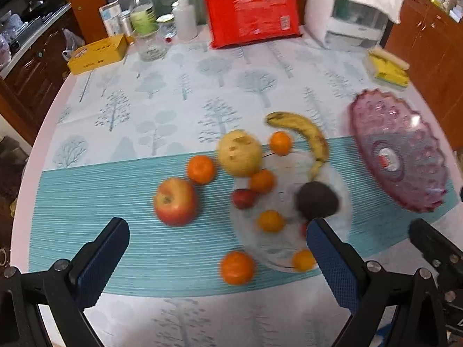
Input: The banana vs the apple, which is nearer the lens?
Output: the apple
Input: What's the grasp width for the apple (metres)? A rough figure will do.
Output: 0.06 metres
Input: The mandarin — depth (metres)? A rough figure will do.
Output: 0.24 metres
Input: Quick one: depth of the avocado (metres)? A rough figure will do.
Output: 0.26 metres
Input: What distance is there between the yellow pear at (x=240, y=152) and the apple at (x=176, y=201) (metres)? A rough figure will do.
Output: 0.11 metres
